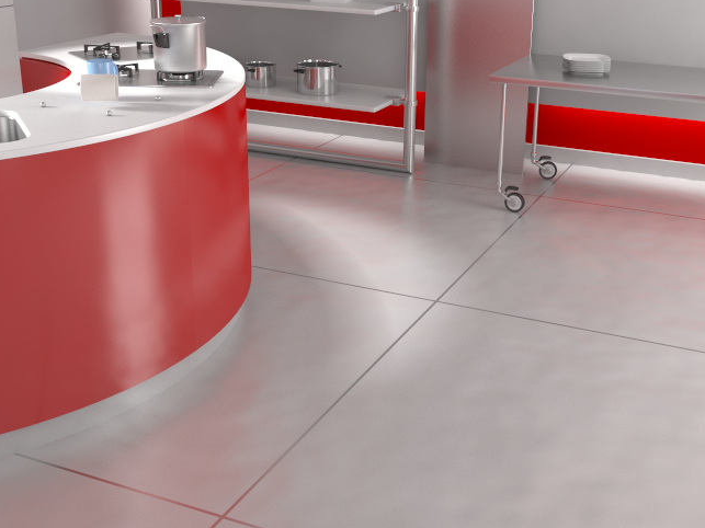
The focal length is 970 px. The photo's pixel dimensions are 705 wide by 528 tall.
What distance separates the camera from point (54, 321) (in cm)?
272

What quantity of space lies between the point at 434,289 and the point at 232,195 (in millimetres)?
997

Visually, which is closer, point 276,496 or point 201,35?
point 276,496

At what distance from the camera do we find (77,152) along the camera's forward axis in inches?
103

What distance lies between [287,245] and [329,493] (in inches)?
73.7

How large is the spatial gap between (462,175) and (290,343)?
224cm

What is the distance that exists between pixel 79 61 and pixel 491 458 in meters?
2.14

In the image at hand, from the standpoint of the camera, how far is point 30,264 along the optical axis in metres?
2.62

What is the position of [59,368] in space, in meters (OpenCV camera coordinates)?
(-0.81, 0.29, 2.77)

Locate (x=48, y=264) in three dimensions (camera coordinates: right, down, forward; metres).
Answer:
(-0.81, 0.00, 2.66)

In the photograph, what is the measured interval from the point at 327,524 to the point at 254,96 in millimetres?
3343

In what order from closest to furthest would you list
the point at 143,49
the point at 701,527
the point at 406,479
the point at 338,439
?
the point at 701,527, the point at 406,479, the point at 338,439, the point at 143,49

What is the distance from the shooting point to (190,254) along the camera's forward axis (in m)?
3.07

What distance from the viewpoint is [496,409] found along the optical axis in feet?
9.94

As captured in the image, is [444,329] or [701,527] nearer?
[701,527]

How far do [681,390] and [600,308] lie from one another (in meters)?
0.65

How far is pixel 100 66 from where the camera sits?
3.01 meters

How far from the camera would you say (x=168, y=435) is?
9.51 ft

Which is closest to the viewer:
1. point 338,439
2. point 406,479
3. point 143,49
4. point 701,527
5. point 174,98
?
point 701,527

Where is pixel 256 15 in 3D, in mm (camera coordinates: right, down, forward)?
(-588, -1513, 5889)

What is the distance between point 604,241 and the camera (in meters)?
4.41

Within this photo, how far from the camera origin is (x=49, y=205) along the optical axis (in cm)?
261
